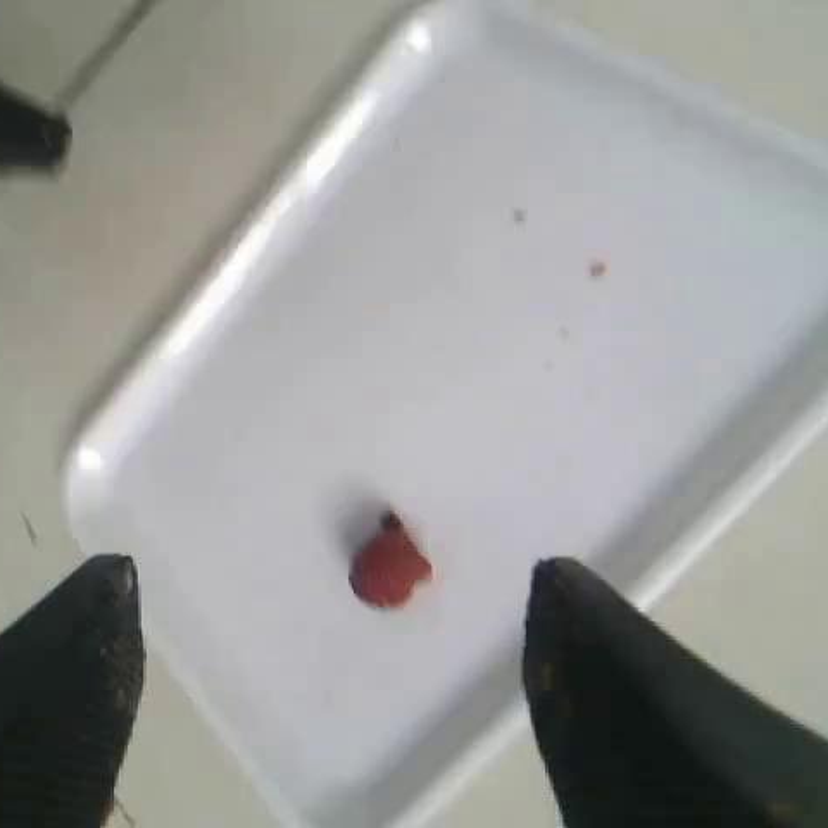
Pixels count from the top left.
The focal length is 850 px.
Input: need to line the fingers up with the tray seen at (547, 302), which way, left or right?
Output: right
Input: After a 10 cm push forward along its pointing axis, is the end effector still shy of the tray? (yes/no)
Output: Yes
